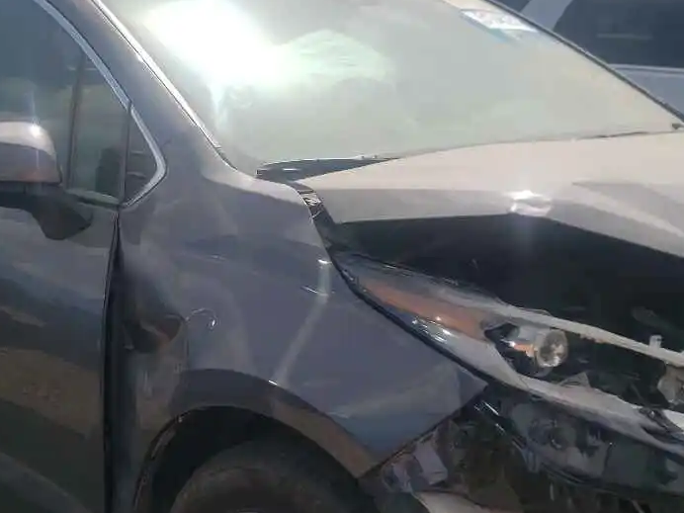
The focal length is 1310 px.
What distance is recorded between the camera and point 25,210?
3047 mm

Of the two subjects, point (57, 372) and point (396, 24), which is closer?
point (57, 372)

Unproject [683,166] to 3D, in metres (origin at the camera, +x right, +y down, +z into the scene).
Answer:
(0.71, -0.19, 2.74)

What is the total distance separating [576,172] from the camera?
259 centimetres

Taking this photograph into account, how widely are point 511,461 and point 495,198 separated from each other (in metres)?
0.48

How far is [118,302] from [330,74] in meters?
0.81

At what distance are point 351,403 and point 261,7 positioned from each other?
1.37 m

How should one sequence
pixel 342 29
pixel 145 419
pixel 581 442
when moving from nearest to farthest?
pixel 581 442
pixel 145 419
pixel 342 29

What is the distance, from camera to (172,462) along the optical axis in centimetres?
286

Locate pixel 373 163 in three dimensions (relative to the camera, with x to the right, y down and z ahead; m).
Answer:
(0.07, -0.20, 2.87)

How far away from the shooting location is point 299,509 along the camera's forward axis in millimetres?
2485

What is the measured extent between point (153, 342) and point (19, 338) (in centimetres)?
49

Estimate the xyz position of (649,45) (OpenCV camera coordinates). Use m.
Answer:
(1.51, -1.03, 6.52)

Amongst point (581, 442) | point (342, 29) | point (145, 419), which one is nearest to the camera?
point (581, 442)

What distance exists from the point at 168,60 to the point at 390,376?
3.55 feet

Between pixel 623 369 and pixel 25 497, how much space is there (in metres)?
1.63

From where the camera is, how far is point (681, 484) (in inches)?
82.3

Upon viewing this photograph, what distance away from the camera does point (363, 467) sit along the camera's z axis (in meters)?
2.35

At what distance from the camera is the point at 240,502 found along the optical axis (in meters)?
2.62

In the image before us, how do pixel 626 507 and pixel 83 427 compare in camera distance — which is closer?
pixel 626 507

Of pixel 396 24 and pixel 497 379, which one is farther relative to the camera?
pixel 396 24

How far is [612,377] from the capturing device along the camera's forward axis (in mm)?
2289

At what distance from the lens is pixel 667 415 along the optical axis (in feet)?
7.05
